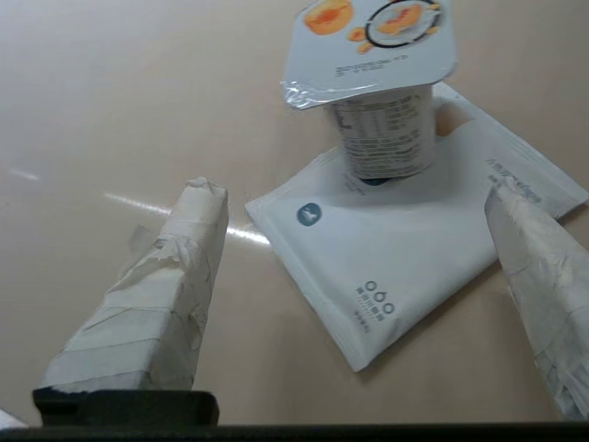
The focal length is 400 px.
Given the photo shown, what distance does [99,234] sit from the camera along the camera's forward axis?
0.24 meters

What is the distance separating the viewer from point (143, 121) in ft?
0.87

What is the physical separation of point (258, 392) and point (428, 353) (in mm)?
74

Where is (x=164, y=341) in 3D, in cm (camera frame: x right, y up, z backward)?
(-2.5, -2.3, -7.8)

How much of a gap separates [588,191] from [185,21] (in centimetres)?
28.3

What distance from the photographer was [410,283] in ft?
0.54

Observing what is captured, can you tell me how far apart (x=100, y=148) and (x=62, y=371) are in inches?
8.73

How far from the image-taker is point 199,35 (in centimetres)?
28.9

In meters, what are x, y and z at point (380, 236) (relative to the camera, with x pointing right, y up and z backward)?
(0.039, -0.007, -0.180)

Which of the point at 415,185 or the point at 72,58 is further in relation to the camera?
the point at 72,58

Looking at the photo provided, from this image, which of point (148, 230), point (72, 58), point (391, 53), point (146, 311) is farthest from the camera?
point (72, 58)

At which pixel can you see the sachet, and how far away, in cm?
(397, 258), 17.3 cm

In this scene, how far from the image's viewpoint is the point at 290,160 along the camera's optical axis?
0.723 feet

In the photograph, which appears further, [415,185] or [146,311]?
[415,185]

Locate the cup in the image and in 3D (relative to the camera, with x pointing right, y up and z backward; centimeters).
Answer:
(381,120), at (3.5, 4.0, -15.9)

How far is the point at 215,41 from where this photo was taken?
28.2cm

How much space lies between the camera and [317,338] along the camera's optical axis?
0.18m

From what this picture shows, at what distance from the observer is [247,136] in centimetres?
23.6
